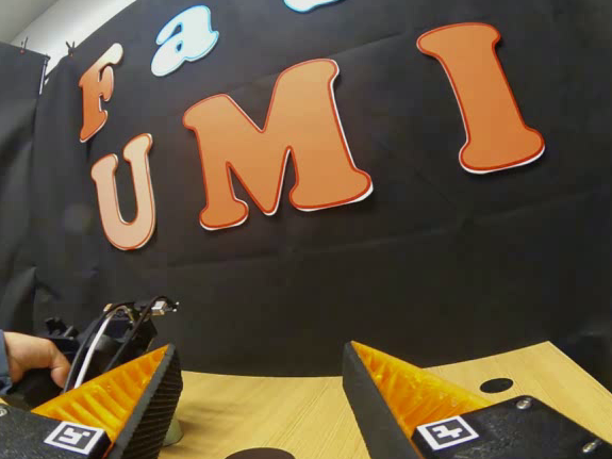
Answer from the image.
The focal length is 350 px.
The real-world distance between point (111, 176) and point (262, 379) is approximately 68.3 cm.
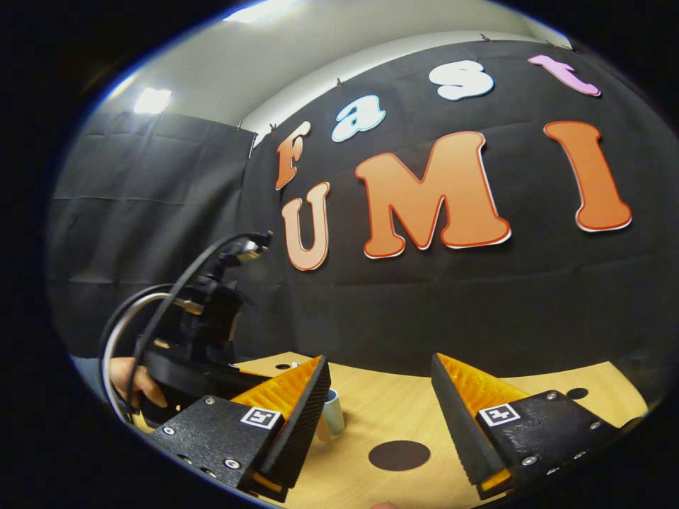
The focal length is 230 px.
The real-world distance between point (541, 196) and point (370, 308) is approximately 49.0 cm.
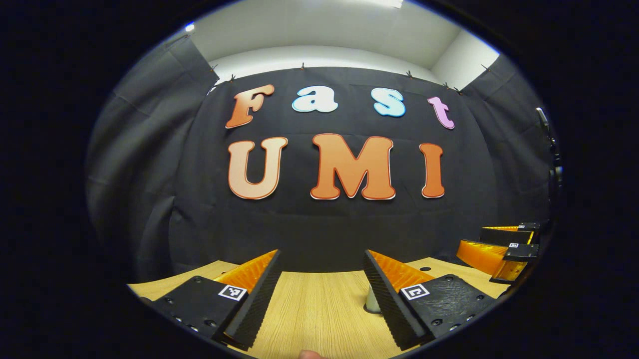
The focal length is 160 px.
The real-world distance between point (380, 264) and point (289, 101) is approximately 84.4 cm.
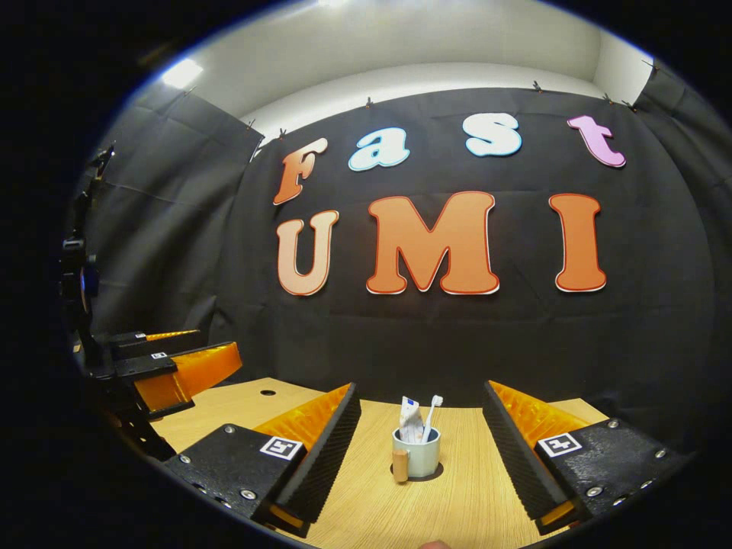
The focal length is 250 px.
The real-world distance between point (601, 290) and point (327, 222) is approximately 81.3 cm.
